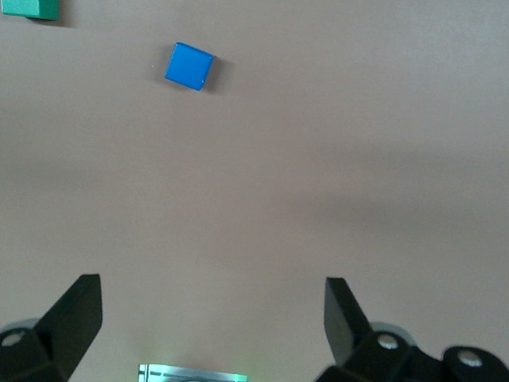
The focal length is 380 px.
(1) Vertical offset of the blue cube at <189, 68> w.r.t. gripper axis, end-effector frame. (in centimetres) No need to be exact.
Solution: Up 12 cm.
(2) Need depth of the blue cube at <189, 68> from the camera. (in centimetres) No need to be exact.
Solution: 50 cm.
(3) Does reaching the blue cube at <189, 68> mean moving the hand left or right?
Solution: Left.
